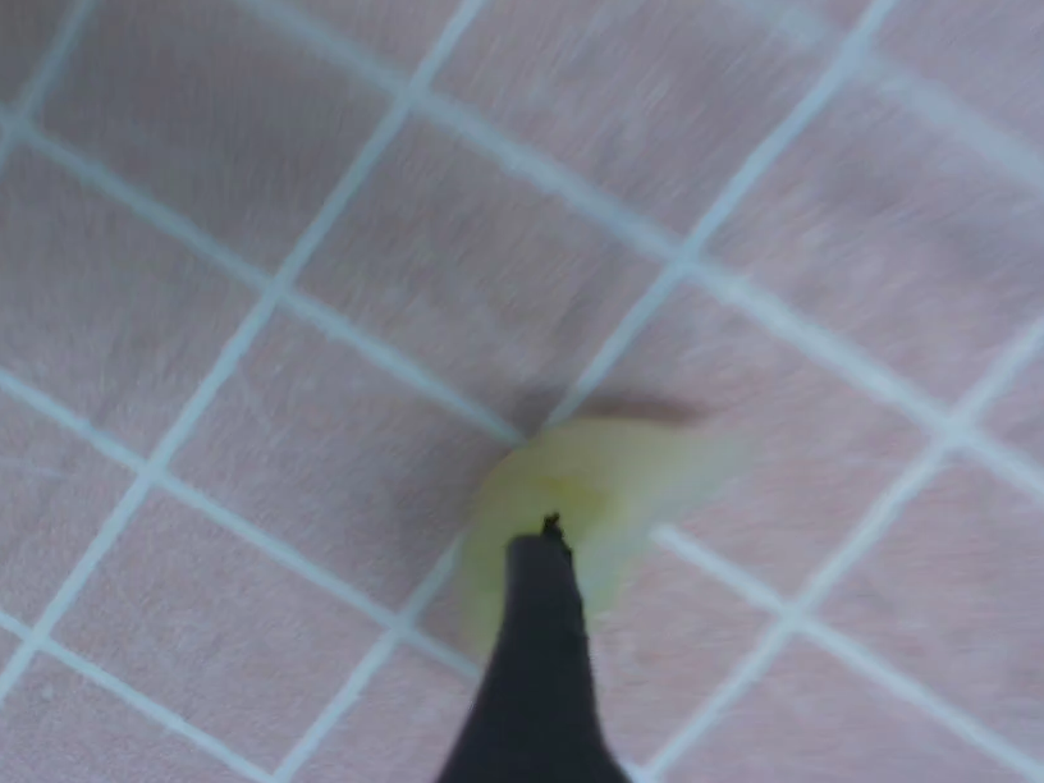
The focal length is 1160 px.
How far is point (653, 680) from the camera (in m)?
0.193
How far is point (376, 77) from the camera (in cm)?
17.6
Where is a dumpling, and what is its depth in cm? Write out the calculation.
Location: (593, 482)
Endpoints: (504, 457), (629, 570)
Apparent span = sqrt((629 - 504)**2 + (570 - 457)**2) = 169 px
Actual span ~ 2.8 cm
Distance from the camera = focal length * actual span / apparent span = 1160 * 2.8 / 169 = 19.2 cm
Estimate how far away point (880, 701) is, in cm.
19.0
